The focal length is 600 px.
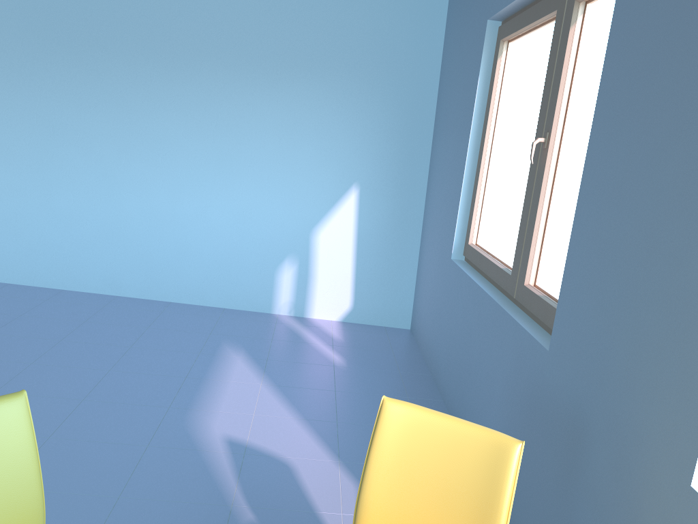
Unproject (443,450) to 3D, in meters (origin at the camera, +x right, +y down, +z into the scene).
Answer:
(0.22, 0.43, 1.38)

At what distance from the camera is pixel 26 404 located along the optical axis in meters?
1.27

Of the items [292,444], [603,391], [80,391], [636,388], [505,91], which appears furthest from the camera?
[505,91]

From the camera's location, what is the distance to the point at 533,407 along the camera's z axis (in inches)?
78.6

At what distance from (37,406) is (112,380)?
403mm

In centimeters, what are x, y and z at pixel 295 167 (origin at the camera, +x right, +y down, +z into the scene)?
(-38, -67, 427)

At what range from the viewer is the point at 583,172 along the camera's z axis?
5.92 ft

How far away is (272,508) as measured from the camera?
6.98 feet

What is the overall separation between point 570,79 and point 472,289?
107cm

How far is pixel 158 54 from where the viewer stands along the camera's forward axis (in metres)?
4.15

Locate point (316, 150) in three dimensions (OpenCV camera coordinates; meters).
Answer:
(-0.23, -0.79, 4.27)

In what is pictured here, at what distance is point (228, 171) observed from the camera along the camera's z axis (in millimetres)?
4242

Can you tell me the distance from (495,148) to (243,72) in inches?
77.6

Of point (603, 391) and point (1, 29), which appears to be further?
point (1, 29)

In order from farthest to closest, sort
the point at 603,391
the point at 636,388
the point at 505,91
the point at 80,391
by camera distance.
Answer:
the point at 505,91 → the point at 80,391 → the point at 603,391 → the point at 636,388

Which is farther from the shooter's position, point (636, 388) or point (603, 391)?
point (603, 391)

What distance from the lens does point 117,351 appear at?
3.36 meters

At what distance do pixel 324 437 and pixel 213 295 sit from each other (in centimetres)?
197

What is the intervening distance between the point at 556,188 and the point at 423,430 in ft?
4.11

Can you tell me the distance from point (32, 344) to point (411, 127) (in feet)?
9.09

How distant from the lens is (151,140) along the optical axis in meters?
4.19

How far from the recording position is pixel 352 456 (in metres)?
2.54
